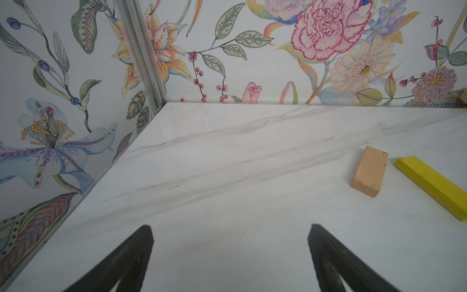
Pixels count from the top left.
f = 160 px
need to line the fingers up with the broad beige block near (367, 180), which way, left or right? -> Right.
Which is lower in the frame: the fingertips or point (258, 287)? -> Point (258, 287).
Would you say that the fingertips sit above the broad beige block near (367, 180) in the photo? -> No.
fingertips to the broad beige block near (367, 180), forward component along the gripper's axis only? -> 4.4 in.
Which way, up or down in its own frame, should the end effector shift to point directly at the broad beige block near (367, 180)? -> Down.
